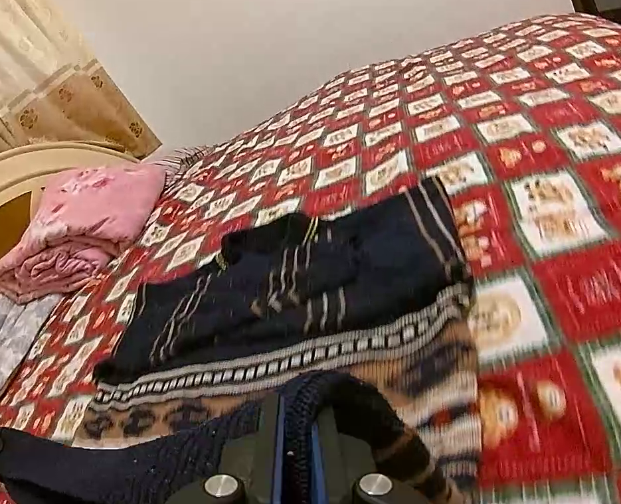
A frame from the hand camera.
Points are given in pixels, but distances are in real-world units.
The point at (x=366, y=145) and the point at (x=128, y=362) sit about 0.545 metres from each other.
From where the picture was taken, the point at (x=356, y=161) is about 0.707 metres away.
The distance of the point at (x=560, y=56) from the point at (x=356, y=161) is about 0.506 metres.
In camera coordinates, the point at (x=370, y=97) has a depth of 1.049 metres.
